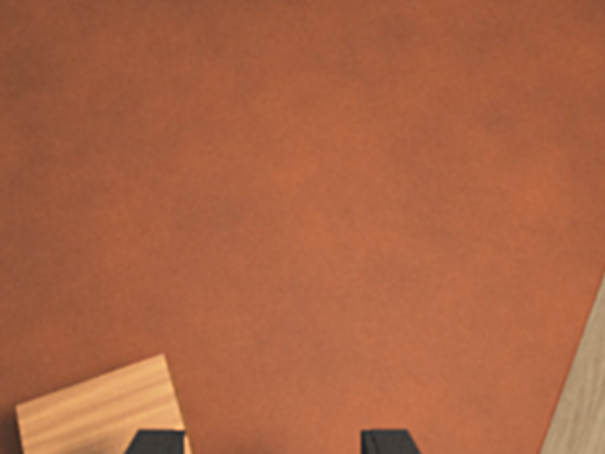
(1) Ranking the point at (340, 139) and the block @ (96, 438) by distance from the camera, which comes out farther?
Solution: point at (340, 139)
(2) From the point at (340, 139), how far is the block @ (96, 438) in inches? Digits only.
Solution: 7.1
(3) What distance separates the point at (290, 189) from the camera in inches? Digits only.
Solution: 12.2
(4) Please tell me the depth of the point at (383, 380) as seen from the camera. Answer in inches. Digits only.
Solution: 11.0
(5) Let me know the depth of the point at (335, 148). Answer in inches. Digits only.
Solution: 12.6
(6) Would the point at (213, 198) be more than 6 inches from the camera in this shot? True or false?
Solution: True.
